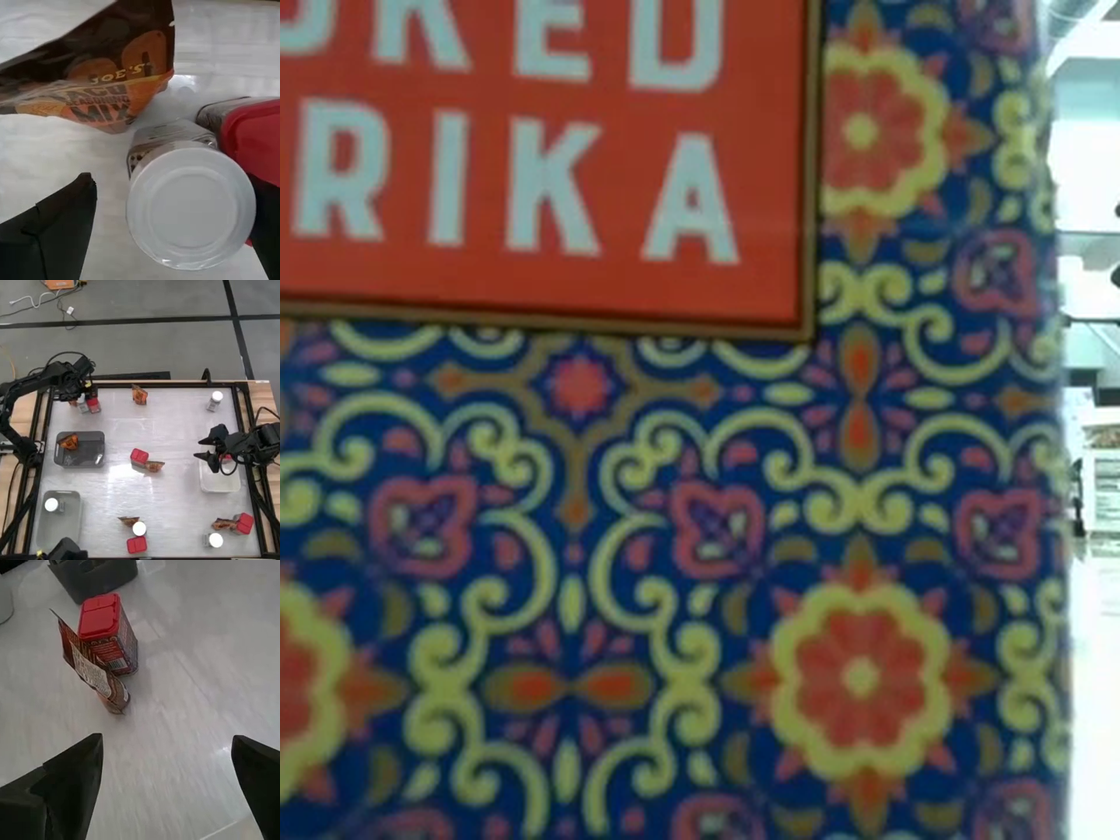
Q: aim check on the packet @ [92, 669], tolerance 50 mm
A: no
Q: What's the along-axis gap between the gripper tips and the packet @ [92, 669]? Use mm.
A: ~161 mm
